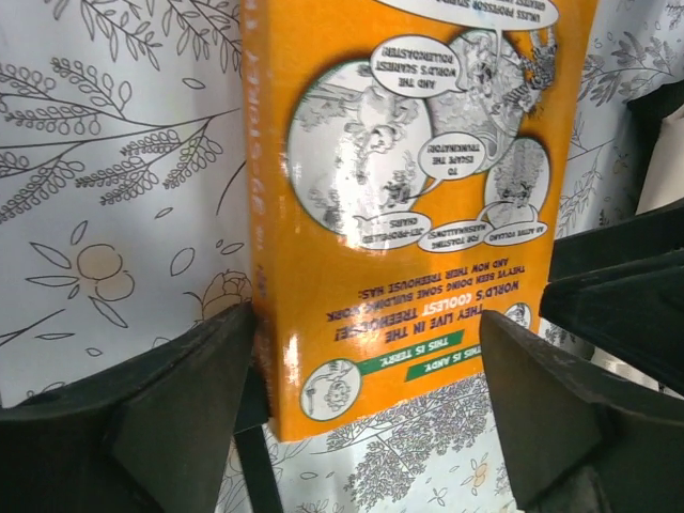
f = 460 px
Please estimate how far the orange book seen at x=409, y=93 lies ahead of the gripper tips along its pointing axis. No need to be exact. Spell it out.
thirty-seven millimetres

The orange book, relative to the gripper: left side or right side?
right

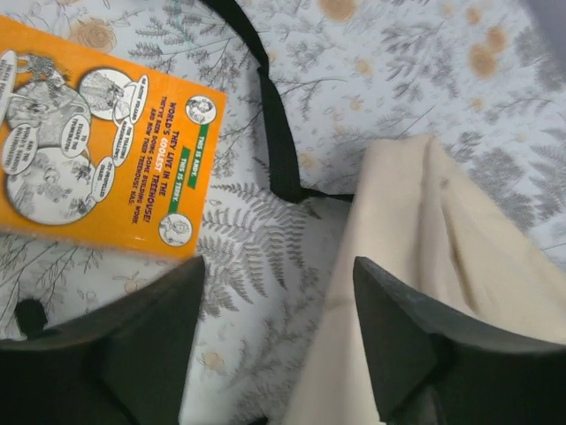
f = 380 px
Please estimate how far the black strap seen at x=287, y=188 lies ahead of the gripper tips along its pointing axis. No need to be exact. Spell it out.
one hundred forty-five millimetres

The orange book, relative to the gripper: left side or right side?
left

